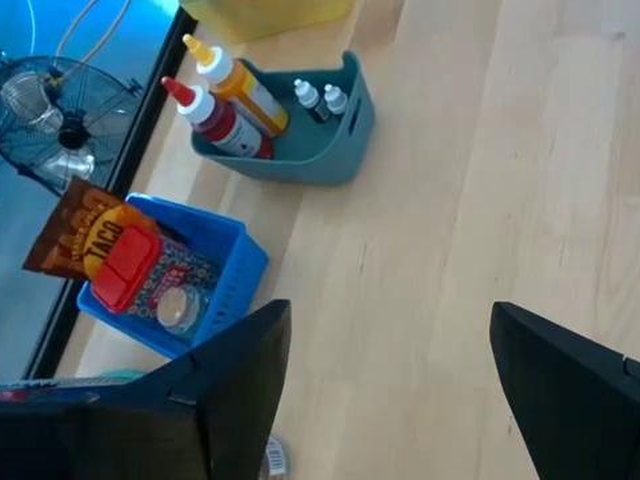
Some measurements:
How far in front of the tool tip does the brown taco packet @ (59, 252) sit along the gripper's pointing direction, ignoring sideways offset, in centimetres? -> 21.2 cm
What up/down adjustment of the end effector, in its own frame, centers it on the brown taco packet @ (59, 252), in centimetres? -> Down by 6.4 cm
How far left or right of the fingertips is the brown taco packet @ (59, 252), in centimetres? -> Left by 23.6 cm
